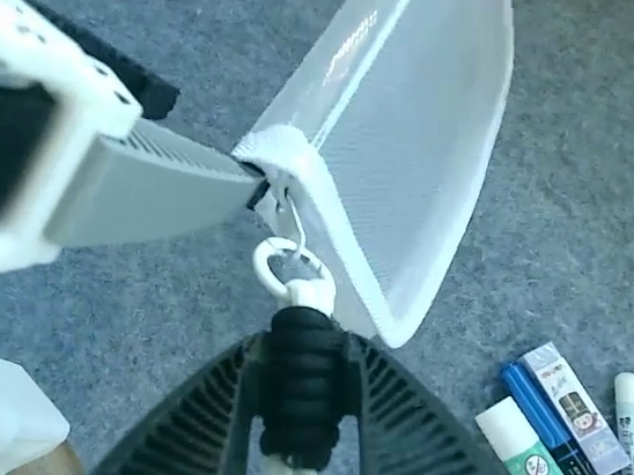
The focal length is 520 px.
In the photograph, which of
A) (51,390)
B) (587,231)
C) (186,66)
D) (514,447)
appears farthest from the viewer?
(186,66)

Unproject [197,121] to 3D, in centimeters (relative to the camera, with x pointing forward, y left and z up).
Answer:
(31.3, 7.1, 6.8)

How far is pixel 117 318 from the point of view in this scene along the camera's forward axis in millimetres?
262

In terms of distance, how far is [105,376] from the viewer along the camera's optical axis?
0.250m

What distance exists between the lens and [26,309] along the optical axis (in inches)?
10.39

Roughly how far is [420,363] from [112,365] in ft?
0.484

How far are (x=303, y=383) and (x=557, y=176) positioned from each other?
241 mm

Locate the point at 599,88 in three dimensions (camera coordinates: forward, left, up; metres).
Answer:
(0.327, -0.178, 0.094)

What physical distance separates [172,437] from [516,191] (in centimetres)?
25.3

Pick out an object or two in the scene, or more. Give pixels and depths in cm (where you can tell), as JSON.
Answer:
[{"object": "blue pen", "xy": [536, 405], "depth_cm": 23.3}, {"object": "white ring", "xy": [289, 269]}]

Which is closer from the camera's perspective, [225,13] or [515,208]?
[515,208]

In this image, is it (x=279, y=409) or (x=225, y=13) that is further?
(x=225, y=13)

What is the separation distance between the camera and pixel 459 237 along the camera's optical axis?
278mm

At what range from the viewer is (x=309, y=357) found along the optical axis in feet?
0.383

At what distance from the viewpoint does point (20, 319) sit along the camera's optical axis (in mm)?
262

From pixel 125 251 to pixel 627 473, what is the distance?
26.3 cm

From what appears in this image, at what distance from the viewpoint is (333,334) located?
0.399 feet

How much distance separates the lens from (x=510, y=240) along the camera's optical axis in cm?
27.8
